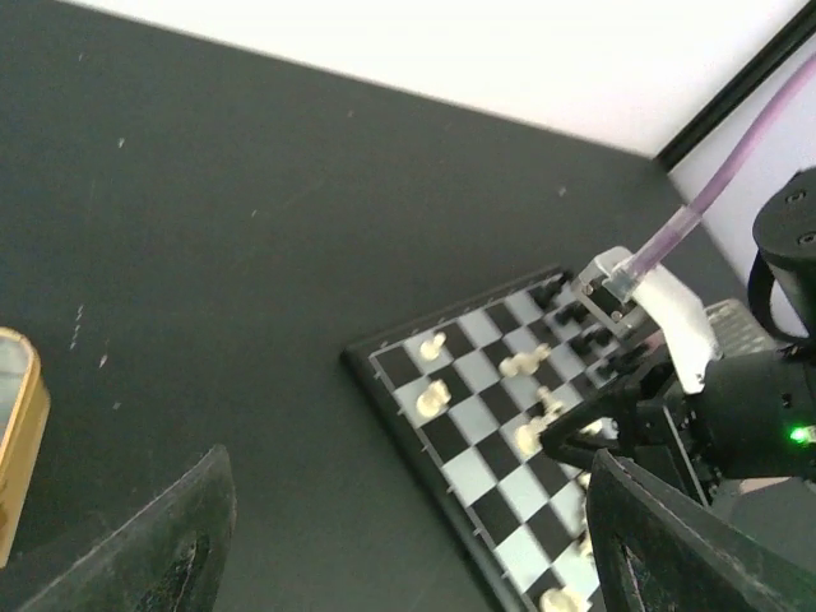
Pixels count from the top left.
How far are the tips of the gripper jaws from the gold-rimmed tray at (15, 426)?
23 cm
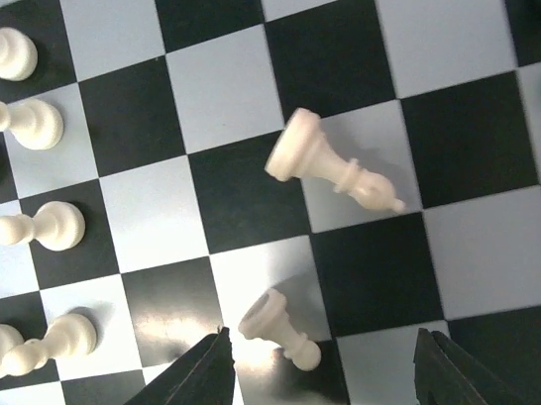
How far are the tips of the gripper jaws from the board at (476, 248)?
5 cm
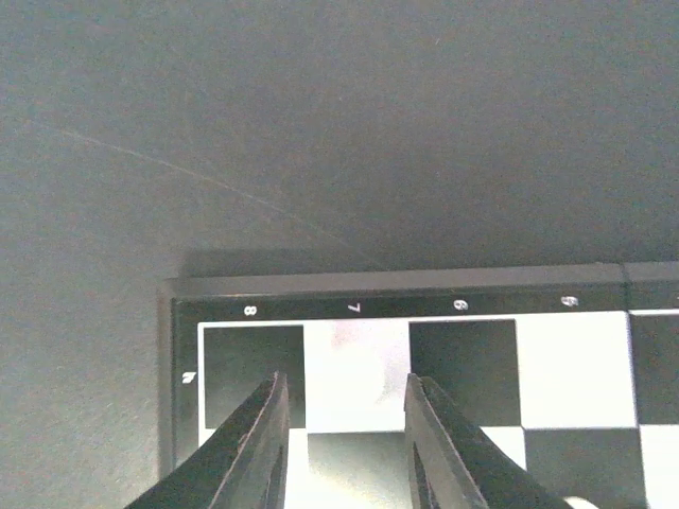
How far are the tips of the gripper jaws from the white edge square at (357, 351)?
3 cm
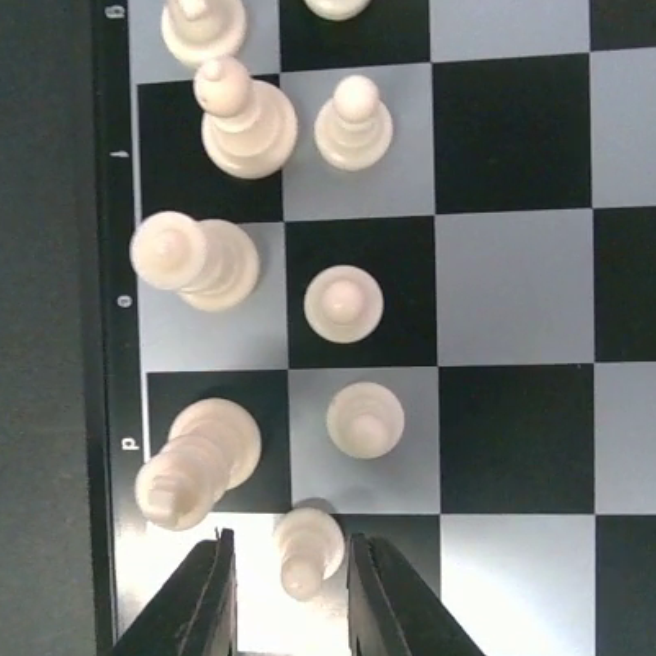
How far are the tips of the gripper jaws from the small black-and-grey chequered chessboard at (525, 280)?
8 cm
